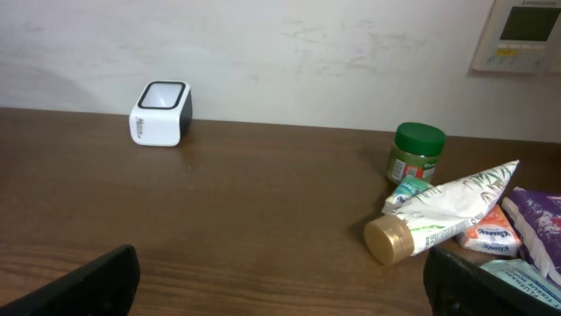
the purple pack at pixel 532,207 forward offset from fingertips along the approach axis: 0.198 m.
the gold cap at pixel 388,237 offset from fingertips along pointing direction: 0.154 m.
the green-lidded jar at pixel 419,140 camera range: 0.391 m.
side shift to align with the green-lidded jar at pixel 419,140: Right by 0.193 m.
TCP lateral offset to the gold cap at pixel 388,237: Right by 0.110 m.
